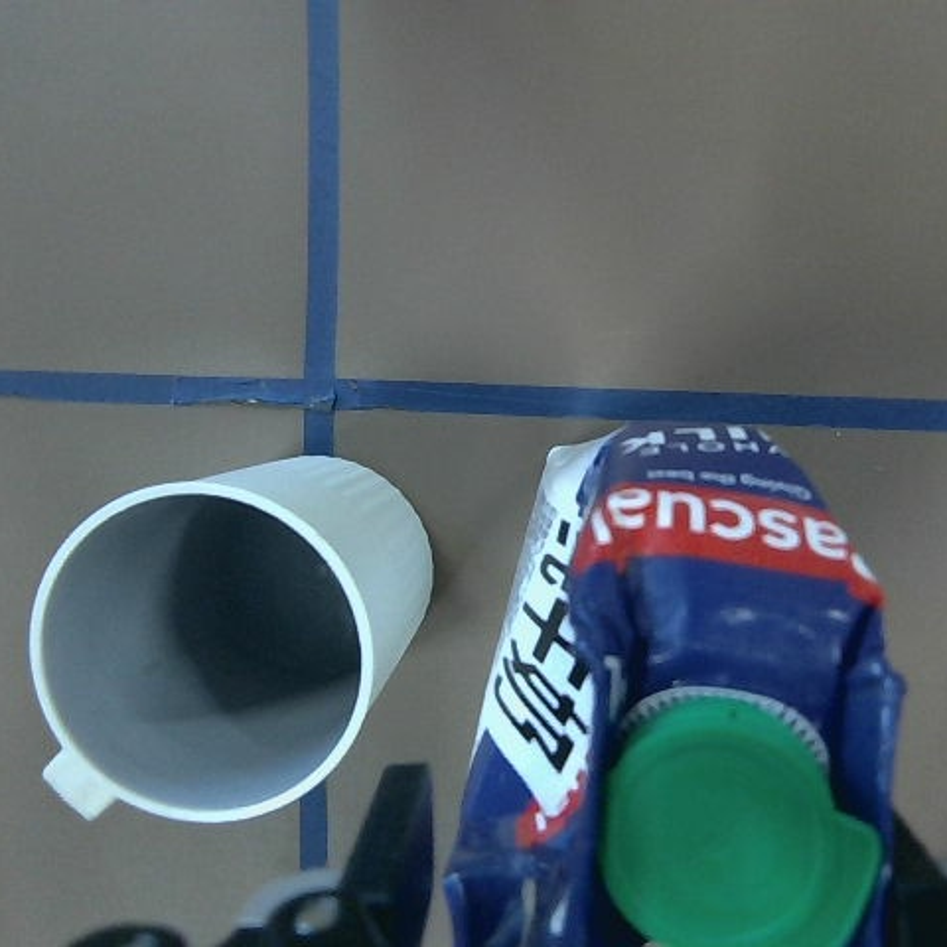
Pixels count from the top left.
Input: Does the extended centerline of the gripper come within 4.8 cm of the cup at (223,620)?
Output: no
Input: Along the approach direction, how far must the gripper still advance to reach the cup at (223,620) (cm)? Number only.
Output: 13.9
